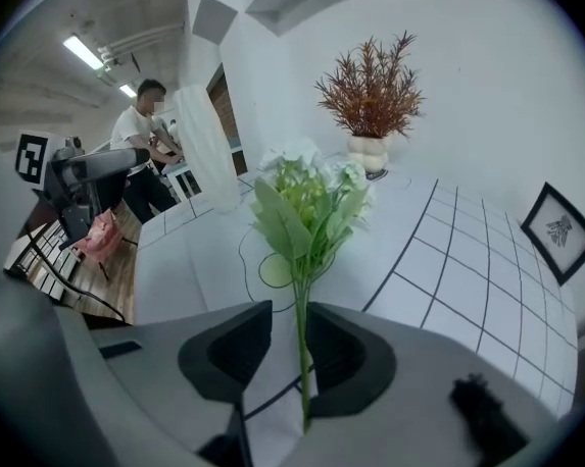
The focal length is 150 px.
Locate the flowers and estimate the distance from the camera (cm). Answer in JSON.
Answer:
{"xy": [310, 199], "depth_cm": 14.7}

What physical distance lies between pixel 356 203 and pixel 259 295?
143 mm

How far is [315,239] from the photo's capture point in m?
0.14

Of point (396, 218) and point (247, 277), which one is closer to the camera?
point (247, 277)

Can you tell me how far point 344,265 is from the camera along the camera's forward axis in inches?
6.48

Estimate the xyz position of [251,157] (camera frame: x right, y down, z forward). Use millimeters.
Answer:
(-275, -511, 945)

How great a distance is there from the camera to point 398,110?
0.21 meters

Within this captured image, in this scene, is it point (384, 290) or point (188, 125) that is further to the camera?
point (188, 125)

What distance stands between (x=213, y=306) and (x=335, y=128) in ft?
2.36

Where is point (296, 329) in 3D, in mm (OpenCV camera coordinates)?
(4, 85, 125)

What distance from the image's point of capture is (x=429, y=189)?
9.94 inches

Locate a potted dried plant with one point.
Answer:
[371, 87]

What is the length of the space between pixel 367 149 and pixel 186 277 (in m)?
0.40

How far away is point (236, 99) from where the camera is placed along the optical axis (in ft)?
2.36

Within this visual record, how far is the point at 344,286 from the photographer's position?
0.484 feet

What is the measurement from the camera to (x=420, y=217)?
19.9 centimetres

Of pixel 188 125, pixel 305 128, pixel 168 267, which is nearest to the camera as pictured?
pixel 188 125

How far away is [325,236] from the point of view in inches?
5.62

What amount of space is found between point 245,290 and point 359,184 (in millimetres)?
184
